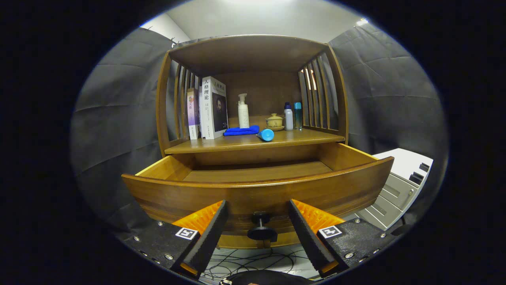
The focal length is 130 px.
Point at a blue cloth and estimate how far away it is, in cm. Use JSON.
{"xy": [241, 130], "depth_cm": 49.7}
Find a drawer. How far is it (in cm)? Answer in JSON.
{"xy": [257, 186], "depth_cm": 14.1}
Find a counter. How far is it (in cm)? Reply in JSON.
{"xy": [253, 141], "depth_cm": 34.8}
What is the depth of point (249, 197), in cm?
14.5
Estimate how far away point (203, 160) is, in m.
0.47
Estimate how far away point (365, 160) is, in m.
0.21
